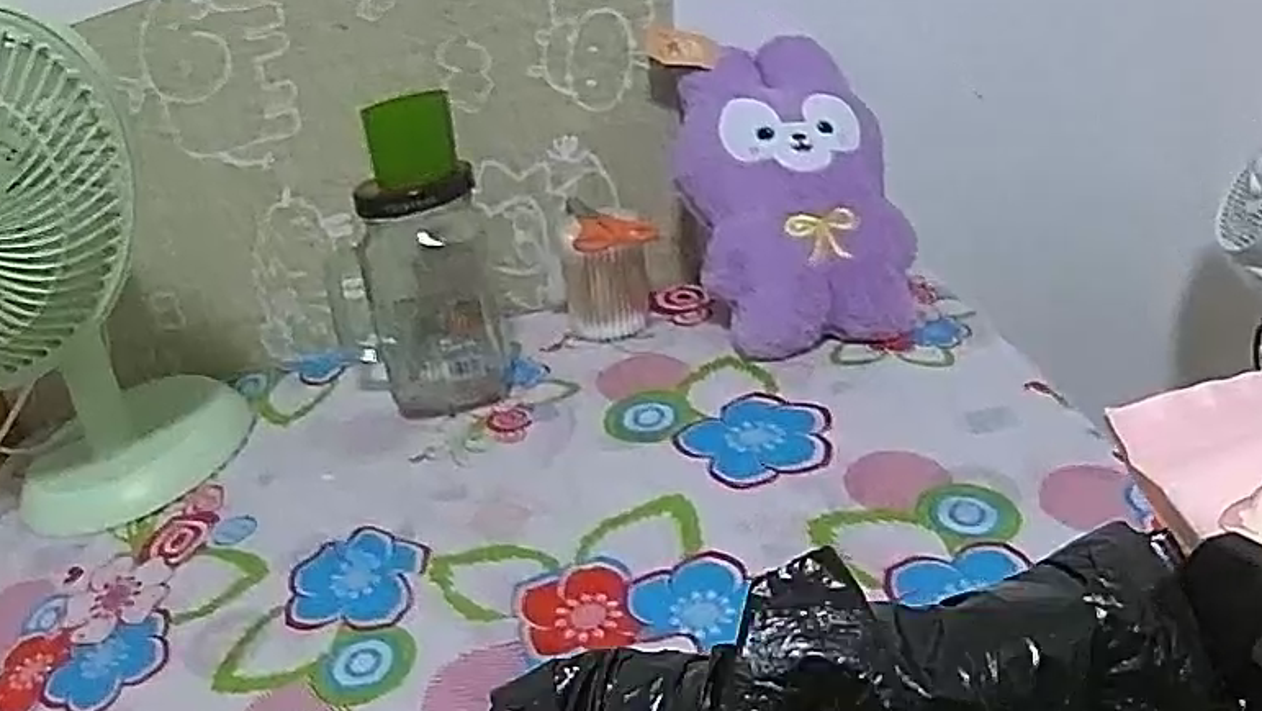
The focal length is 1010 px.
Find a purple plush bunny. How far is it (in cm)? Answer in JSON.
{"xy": [804, 215], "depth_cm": 58.9}
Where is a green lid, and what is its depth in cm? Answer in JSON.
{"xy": [410, 140], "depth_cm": 50.3}
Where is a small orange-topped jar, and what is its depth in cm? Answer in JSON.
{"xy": [608, 280], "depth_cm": 63.1}
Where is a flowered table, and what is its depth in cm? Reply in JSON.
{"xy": [468, 575], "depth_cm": 44.9}
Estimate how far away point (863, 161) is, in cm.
60.9
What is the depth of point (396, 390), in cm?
56.4
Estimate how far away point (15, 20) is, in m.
0.333
